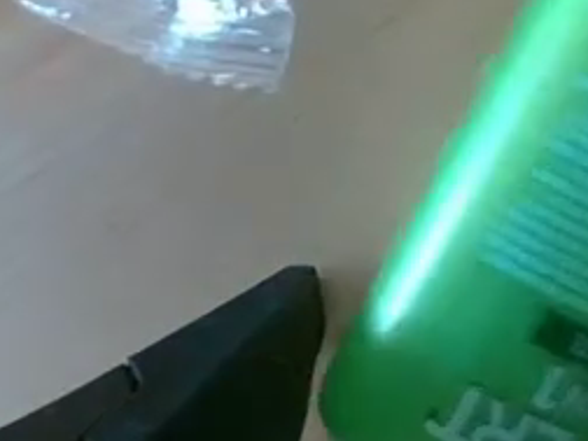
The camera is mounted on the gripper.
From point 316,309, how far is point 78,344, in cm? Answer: About 3.6 centimetres
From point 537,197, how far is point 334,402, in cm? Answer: About 3.7 centimetres
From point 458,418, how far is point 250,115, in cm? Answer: About 5.0 centimetres
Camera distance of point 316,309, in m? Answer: About 0.108 metres
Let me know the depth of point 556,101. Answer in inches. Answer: About 3.1 inches
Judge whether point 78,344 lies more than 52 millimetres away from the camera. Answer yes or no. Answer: Yes
